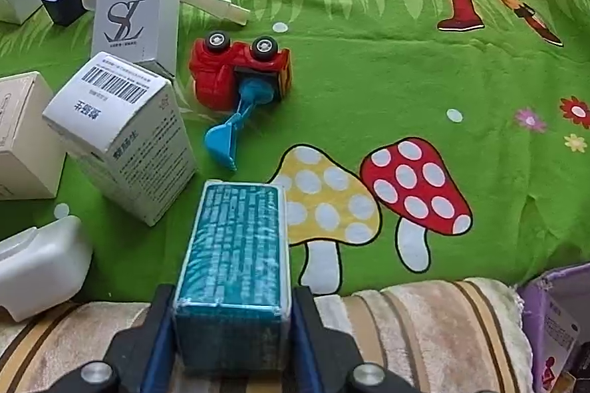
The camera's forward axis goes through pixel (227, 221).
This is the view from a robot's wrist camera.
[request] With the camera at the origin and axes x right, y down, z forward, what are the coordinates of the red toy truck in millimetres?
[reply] (2, -62, 203)
